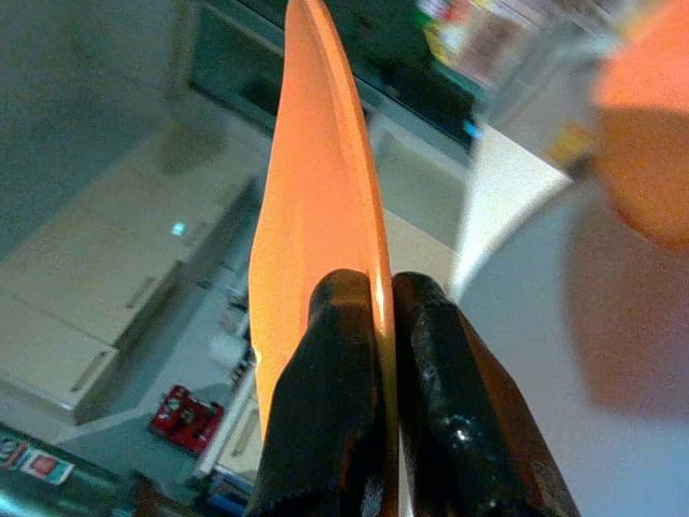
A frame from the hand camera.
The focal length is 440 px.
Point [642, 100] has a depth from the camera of two hundred millimetres.
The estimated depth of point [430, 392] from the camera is sixty-two millimetres.
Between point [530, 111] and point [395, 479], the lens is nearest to point [395, 479].
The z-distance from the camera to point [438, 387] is sixty-one millimetres.
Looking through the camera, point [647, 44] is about two hundred three millimetres away.
